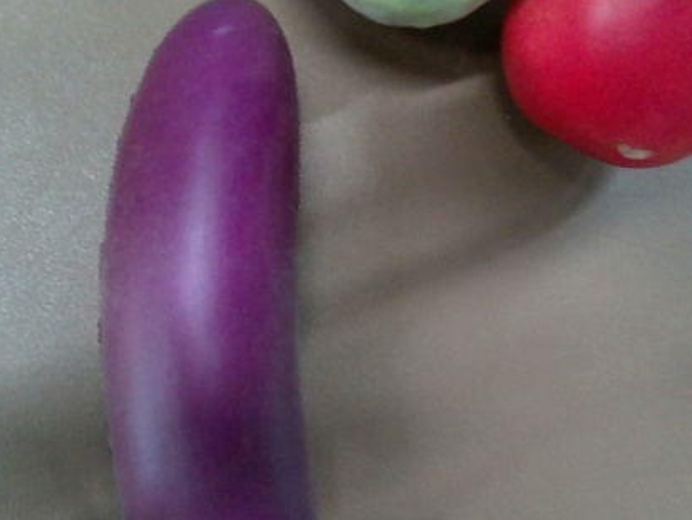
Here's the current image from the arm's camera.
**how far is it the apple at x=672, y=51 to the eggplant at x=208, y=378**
114 mm

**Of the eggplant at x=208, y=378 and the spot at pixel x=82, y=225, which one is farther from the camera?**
the spot at pixel x=82, y=225

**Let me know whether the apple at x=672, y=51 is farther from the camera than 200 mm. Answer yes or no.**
no

